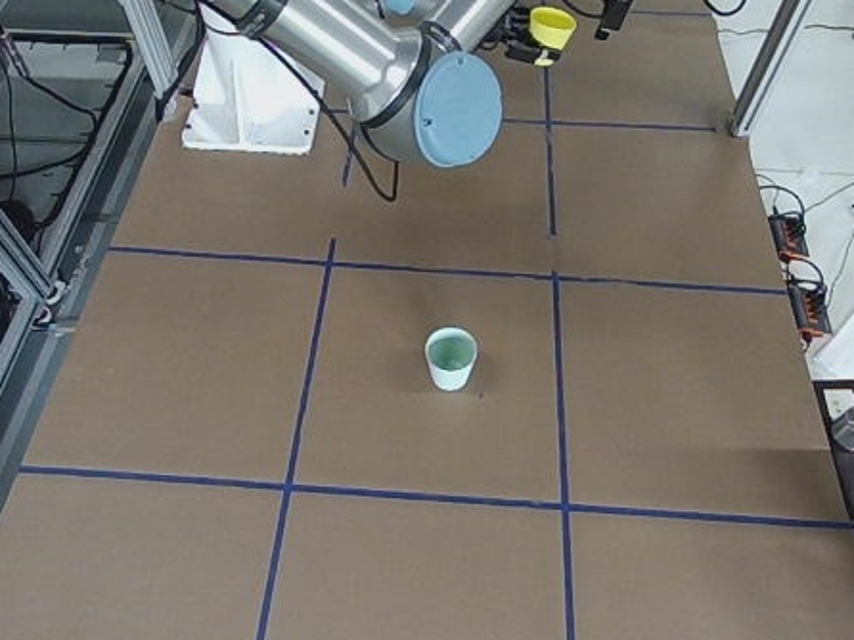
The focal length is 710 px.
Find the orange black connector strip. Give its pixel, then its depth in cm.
(809, 301), 128.7 cm
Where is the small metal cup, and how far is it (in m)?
(851, 430), 1.083 m
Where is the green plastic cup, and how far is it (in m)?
(450, 351), 1.118 m
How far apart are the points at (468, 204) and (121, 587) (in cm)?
84.2
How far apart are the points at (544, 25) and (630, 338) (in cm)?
57.8
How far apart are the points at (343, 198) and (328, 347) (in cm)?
33.0
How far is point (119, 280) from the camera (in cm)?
123.0
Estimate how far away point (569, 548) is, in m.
0.974
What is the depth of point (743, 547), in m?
0.976
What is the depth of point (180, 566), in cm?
95.9
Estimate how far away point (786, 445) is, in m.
1.060
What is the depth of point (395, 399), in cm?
109.8
